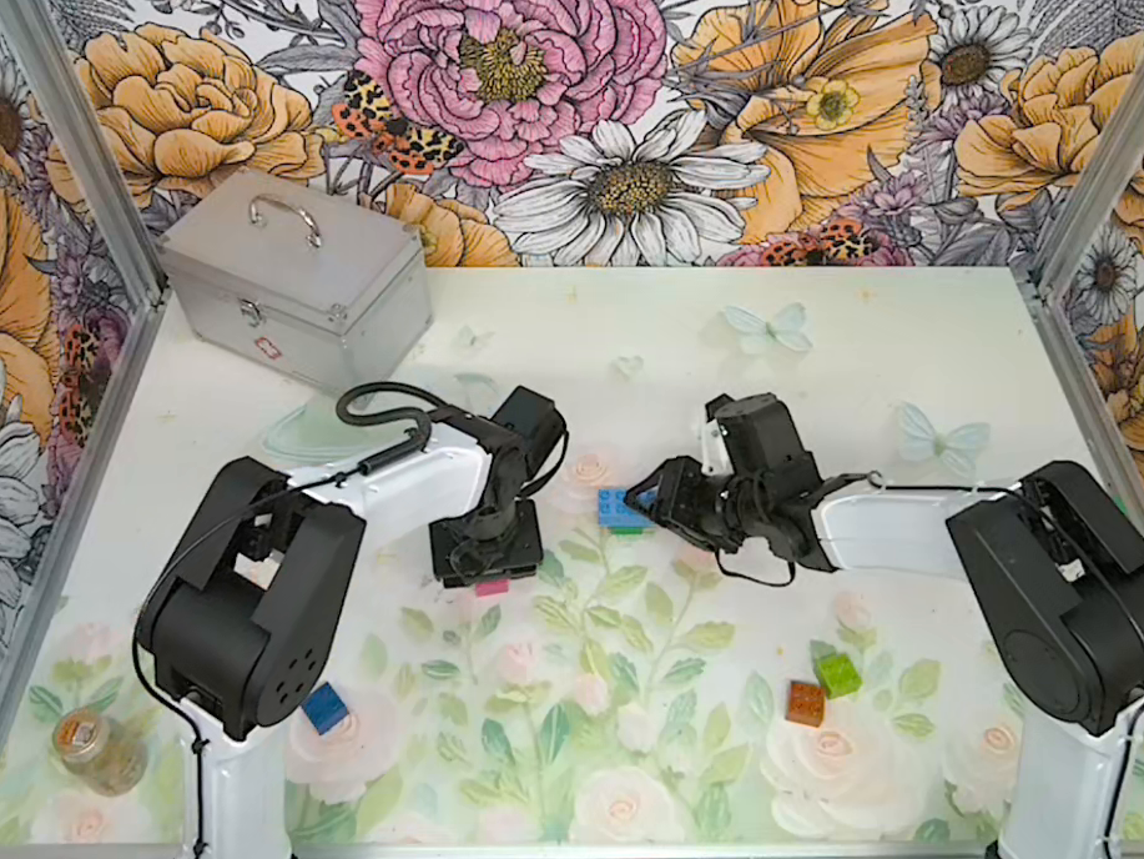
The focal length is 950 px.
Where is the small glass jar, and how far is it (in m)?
(109, 755), 0.808 m
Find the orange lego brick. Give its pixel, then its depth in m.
(805, 704), 0.869 m
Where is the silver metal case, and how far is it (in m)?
(293, 279), 1.028 m
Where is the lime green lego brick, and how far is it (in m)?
(838, 673), 0.890 m
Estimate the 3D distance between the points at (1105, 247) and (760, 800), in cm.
79.9
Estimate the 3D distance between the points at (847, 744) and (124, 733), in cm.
65.5
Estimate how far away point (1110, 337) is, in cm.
116.2
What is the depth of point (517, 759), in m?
0.854
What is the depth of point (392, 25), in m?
1.001
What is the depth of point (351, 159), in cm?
113.8
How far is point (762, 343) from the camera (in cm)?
117.6
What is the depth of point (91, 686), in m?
0.894
